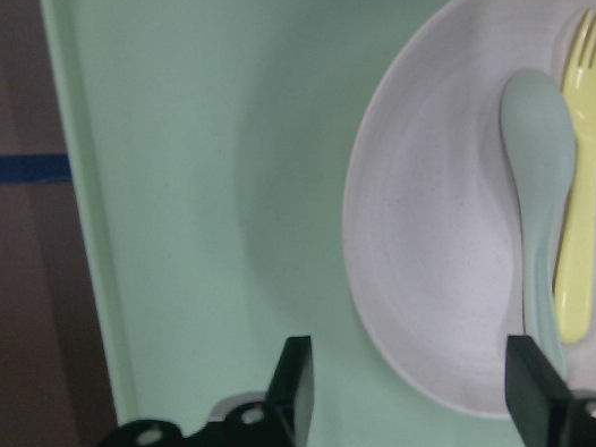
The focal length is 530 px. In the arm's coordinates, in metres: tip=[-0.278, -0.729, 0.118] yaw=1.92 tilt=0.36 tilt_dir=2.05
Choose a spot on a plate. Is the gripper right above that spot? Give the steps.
Plate: at (432, 234)
Where the gripper would land: (340, 302)
Error right in the picture ≈ 0.044 m
Error up in the picture ≈ 0.027 m
Picture right, in the arm's axes = (cos(yaw), sin(yaw)) = (cos(1.92), sin(1.92)) = (-0.342, 0.940)
Picture up, in the arm's axes = (-sin(yaw), cos(yaw)) = (-0.940, -0.342)
Move = error right * picture right + error up * picture up = 0.044 * (-0.342, 0.940) + 0.027 * (-0.940, -0.342) = (-0.040, 0.032) m
New position = tip + move = (-0.278, -0.729) + (-0.040, 0.032) = (-0.318, -0.697) m
Length of the move = sqrt((-0.040)^2 + 0.032^2) = 0.051 m
Lined up (within 0.02 m)? 0.051 >= 0.02, so no
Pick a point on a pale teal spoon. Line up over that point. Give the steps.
Pale teal spoon: at (537, 129)
Where the gripper would land: (340, 302)
Error right in the picture ≈ 0.094 m
Error up in the picture ≈ 0.073 m
Picture right, in the arm's axes = (cos(yaw), sin(yaw)) = (cos(1.92), sin(1.92)) = (-0.342, 0.940)
Picture up, in the arm's axes = (-sin(yaw), cos(yaw)) = (-0.940, -0.342)
Move = error right * picture right + error up * picture up = 0.094 * (-0.342, 0.940) + 0.073 * (-0.940, -0.342) = (-0.101, 0.063) m
New position = tip + move = (-0.278, -0.729) + (-0.101, 0.063) = (-0.379, -0.666) m
Length of the move = sqrt((-0.101)^2 + 0.063^2) = 0.119 m
Already lined up (within 0.02 m)? 0.119 >= 0.02, so no
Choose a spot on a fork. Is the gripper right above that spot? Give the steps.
Fork: at (595, 47)
Where the gripper would land: (340, 302)
Error right in the picture ≈ 0.118 m
Error up in the picture ≈ 0.109 m
Picture right, in the arm's axes = (cos(yaw), sin(yaw)) = (cos(1.92), sin(1.92)) = (-0.342, 0.940)
Picture up, in the arm's axes = (-sin(yaw), cos(yaw)) = (-0.940, -0.342)
Move = error right * picture right + error up * picture up = 0.118 * (-0.342, 0.940) + 0.109 * (-0.940, -0.342) = (-0.143, 0.074) m
New position = tip + move = (-0.278, -0.729) + (-0.143, 0.074) = (-0.421, -0.655) m
Length of the move = sqrt((-0.143)^2 + 0.074^2) = 0.161 m
Lined up (within 0.02 m)? 0.161 >= 0.02, so no
